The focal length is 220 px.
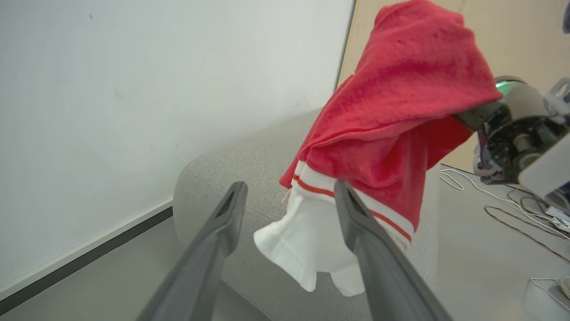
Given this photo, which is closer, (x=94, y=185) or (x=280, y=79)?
(x=94, y=185)

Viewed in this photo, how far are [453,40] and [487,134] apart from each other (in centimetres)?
11.2

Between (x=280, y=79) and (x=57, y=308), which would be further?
(x=280, y=79)

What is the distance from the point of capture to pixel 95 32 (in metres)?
0.43

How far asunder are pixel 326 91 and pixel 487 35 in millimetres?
950

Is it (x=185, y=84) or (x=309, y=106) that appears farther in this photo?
(x=309, y=106)

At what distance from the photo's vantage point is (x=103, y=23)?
437 mm

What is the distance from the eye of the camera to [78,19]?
0.40 m

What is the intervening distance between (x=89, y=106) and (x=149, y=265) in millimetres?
446

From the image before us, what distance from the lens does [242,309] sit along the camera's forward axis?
1.806 feet

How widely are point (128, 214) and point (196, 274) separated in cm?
74.7

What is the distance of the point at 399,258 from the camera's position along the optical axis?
66 millimetres

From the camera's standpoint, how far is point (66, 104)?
0.43 meters

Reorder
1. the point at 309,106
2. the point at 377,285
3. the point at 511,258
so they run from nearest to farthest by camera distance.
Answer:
the point at 377,285, the point at 511,258, the point at 309,106

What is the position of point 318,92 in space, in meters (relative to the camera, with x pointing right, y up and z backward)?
(0.216, 0.517, -1.448)

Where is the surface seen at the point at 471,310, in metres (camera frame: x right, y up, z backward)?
(0.616, -0.469, -0.686)

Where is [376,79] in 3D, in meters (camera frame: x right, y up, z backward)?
(0.059, 0.060, -0.141)

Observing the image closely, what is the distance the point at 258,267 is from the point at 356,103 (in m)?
0.35

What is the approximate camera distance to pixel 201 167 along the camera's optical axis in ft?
1.59

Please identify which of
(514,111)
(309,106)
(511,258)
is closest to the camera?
(514,111)

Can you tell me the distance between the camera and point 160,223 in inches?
29.39

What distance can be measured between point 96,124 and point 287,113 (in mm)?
879

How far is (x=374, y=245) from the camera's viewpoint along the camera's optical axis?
2.87 inches
